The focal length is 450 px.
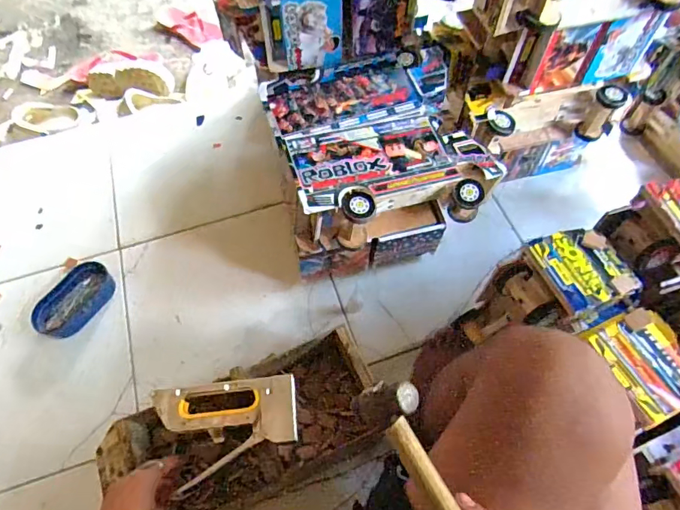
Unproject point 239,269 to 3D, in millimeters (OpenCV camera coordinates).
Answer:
(-202, 29, 913)

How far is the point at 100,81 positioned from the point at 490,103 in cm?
105.4

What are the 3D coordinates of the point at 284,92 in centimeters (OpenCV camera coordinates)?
(-9.1, -26.7, 74.2)

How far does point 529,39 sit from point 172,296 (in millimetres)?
770

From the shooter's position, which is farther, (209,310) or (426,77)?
(209,310)

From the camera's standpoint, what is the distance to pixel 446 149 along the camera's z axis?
0.72 m

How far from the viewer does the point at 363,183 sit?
668 millimetres

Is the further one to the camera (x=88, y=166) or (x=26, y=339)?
(x=88, y=166)

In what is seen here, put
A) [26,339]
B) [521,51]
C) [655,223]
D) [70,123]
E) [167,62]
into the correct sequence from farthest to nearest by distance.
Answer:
[167,62] → [70,123] → [26,339] → [521,51] → [655,223]

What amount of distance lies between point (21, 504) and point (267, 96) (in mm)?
759

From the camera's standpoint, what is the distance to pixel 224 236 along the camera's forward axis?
941 mm

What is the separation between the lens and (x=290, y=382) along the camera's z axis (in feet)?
1.85

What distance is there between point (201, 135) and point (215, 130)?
0.121 ft

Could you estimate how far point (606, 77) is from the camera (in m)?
0.76

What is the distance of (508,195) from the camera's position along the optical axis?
984mm

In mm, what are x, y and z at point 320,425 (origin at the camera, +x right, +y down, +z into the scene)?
(-30, 256, 683)

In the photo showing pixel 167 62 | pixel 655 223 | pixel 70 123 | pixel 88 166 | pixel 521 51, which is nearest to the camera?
pixel 655 223

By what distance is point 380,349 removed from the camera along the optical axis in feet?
2.80

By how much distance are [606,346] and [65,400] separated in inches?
33.38

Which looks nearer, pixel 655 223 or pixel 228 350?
pixel 655 223

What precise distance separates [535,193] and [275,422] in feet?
2.47

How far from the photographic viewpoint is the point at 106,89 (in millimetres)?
1252

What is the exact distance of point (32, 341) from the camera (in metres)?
0.84
